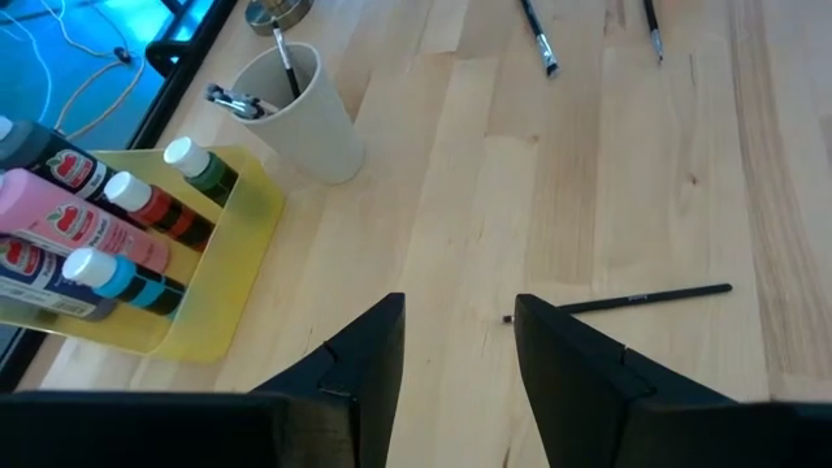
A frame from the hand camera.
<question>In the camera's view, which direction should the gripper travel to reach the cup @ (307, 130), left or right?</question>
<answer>left</answer>
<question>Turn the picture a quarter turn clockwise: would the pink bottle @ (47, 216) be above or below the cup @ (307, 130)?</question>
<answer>above</answer>
